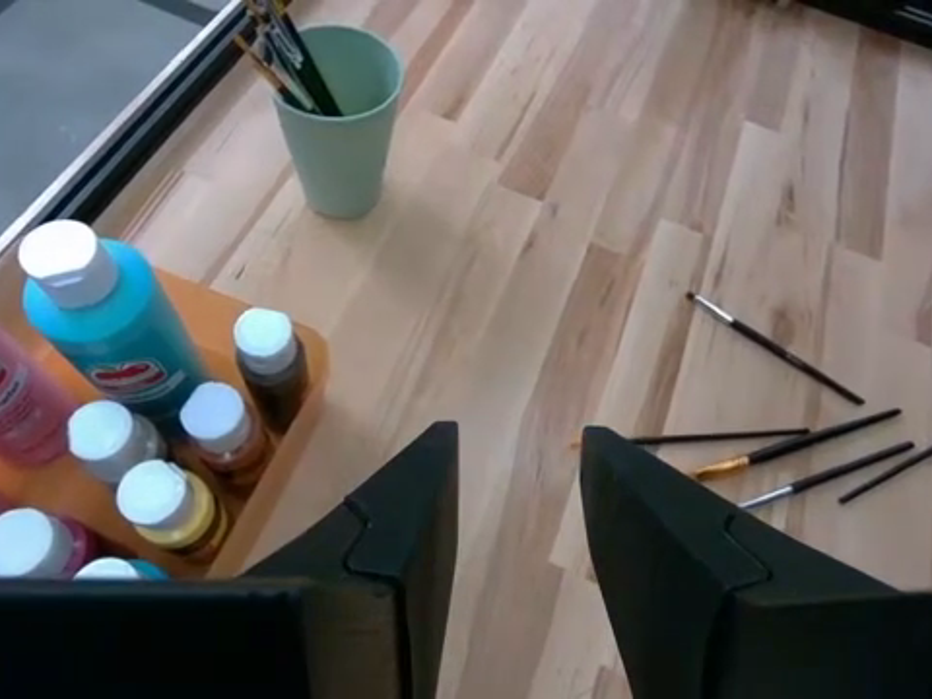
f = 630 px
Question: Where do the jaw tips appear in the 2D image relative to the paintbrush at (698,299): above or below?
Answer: below

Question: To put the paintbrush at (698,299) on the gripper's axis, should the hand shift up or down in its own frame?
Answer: down

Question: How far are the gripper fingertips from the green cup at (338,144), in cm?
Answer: 31.5

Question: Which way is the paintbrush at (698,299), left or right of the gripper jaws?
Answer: right

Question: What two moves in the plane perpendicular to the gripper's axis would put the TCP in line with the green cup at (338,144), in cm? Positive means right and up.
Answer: [-8.7, 4.6]

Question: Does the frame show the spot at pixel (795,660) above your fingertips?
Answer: no

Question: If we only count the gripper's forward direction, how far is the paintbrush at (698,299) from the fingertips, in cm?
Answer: 34.6

